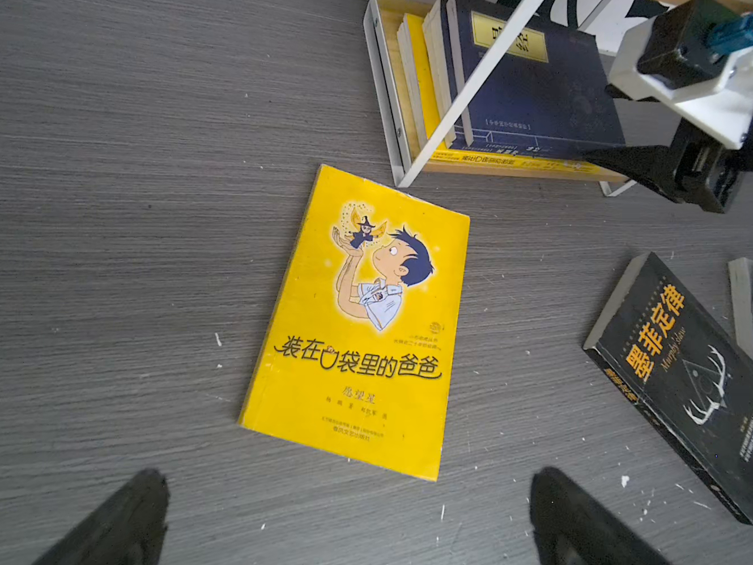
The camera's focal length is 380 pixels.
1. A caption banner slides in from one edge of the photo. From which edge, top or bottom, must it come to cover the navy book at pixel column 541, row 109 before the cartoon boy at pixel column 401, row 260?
top
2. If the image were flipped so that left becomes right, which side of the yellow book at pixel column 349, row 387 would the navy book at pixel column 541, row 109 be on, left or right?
left
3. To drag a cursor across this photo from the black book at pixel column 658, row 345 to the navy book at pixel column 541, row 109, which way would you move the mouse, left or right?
left
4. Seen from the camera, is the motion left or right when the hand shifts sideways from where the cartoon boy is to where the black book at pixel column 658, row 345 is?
right
